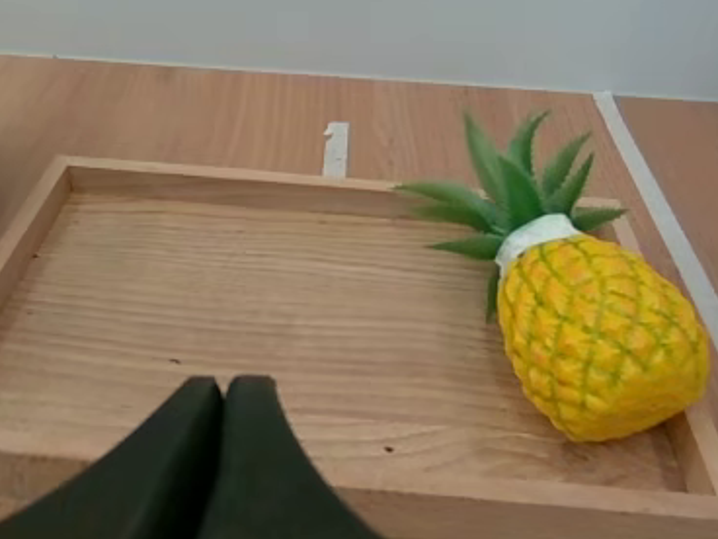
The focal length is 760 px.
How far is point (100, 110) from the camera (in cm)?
43.6
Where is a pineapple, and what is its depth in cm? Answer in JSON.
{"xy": [605, 340], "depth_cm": 22.2}
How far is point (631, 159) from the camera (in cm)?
41.6
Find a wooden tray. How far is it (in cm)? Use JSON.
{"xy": [137, 278], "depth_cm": 31.0}
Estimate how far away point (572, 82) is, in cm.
47.5
